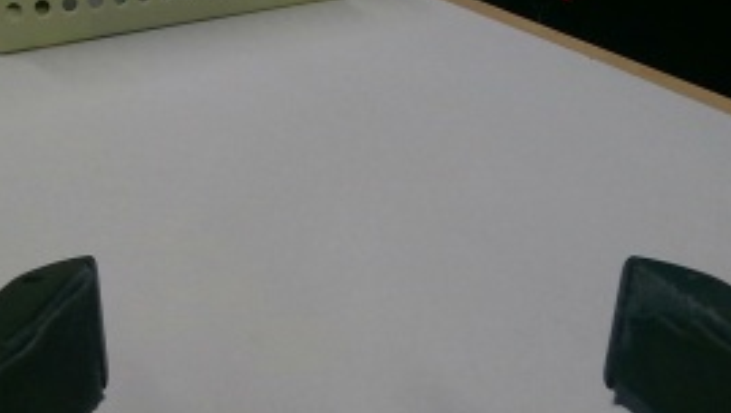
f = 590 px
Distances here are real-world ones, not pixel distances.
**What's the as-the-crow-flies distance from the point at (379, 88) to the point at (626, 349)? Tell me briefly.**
About 10.6in apart.

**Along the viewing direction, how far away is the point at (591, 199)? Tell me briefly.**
Around 11.3in.

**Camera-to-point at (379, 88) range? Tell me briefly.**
Depth: 13.7in.

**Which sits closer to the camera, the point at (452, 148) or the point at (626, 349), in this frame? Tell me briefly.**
The point at (626, 349) is the nearer one.

